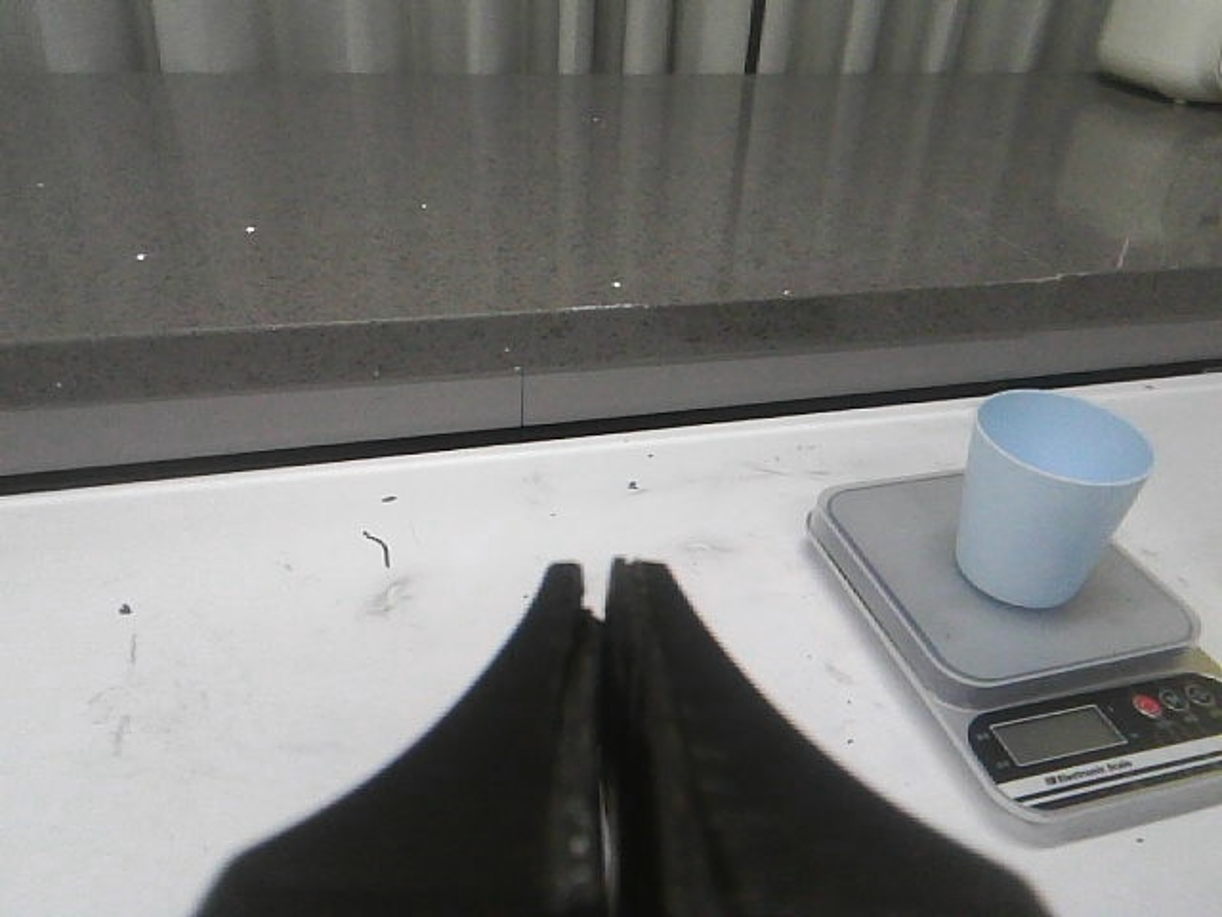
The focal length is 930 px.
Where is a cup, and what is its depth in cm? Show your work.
Position in the image: (1089, 478)
Edges: (1026, 605), (1073, 399)
Size in pixels = sqrt((1073 - 1026)^2 + (605 - 399)^2) = 211 px
Physical size: about 10.0 cm
Distance from the camera = focal length * physical size / size in pixels = 930 * 10.0 / 211 = 44.1 cm
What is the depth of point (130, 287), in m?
0.563
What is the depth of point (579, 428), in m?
0.623
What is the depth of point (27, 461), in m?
0.540
